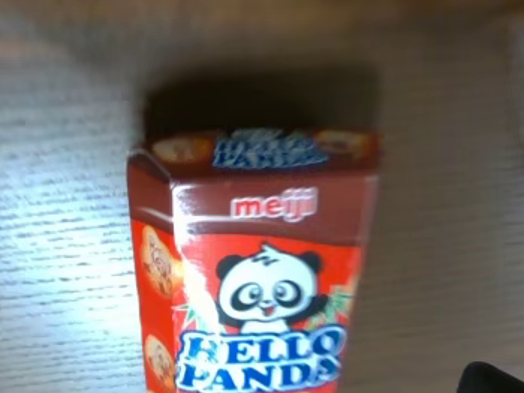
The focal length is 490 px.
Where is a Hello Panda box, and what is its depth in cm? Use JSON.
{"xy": [252, 197], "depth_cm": 13.4}
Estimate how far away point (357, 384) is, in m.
0.235
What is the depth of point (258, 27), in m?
0.154
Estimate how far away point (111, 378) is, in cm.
21.1
